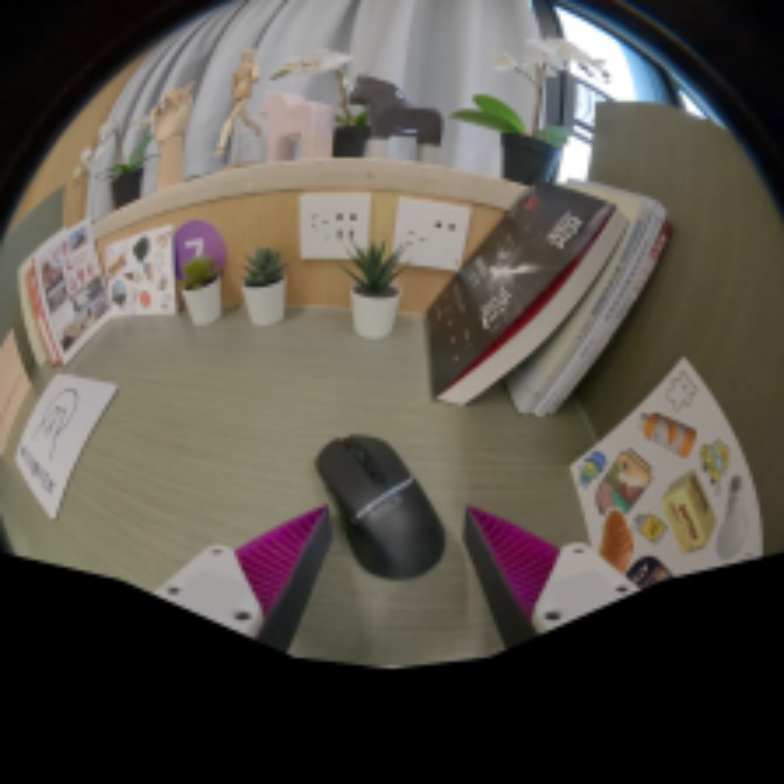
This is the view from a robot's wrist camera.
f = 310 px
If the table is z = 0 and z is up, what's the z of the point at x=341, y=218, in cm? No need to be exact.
13

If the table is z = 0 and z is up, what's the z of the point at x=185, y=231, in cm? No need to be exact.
13

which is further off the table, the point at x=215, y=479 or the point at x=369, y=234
point at x=369, y=234

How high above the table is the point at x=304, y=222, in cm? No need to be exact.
12

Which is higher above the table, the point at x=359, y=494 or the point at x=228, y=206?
point at x=228, y=206

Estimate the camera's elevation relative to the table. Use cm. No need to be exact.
20

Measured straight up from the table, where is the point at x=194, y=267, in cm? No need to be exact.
8

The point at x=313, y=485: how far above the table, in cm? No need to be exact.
0

